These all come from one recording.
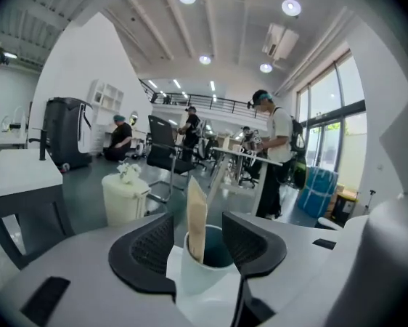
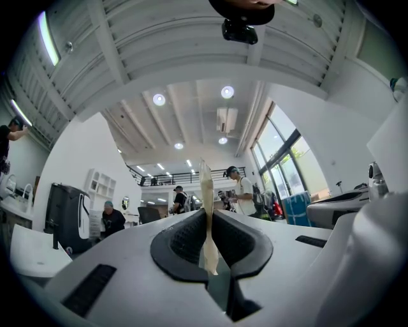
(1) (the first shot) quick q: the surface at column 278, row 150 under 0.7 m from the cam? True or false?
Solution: false
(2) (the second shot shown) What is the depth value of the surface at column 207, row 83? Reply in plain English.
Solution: The surface at column 207, row 83 lies at roughly 3.55 m from the camera.
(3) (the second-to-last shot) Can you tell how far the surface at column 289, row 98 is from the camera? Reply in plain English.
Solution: Seen from the camera, the surface at column 289, row 98 lies at a depth of 4.17 m.
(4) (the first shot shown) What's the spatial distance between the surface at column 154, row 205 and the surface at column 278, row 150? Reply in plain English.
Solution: In the real scene, the surface at column 154, row 205 and the surface at column 278, row 150 are separated by 1.46 m, point to point.
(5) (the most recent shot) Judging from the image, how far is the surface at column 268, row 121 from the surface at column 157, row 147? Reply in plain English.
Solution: A straight line from the surface at column 268, row 121 to the surface at column 157, row 147 would be 7.11 m long.
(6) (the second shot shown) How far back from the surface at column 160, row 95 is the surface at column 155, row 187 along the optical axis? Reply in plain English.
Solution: Along the viewing axis, the surface at column 155, row 187 lies beyond the surface at column 160, row 95 by 2.50 m.
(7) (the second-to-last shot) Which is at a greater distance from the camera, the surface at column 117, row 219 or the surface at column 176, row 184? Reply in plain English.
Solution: Comparing the surface at column 176, row 184 and the surface at column 117, row 219, the more distant object is the surface at column 176, row 184.
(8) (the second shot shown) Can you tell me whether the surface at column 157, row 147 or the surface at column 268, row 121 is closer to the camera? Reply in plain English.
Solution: Of the surface at column 157, row 147 and the surface at column 268, row 121, the camera is closer to the surface at column 268, row 121.
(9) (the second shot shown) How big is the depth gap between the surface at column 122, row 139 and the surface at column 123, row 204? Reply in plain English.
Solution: From the camera, the surface at column 122, row 139 is more distant than the surface at column 123, row 204 by 2.36 m.
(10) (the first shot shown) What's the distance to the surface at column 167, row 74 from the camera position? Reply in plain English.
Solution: From the lens, the surface at column 167, row 74 is about 4.89 m away.
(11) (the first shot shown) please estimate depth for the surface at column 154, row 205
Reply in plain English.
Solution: The depth of the surface at column 154, row 205 is 1.07 m.
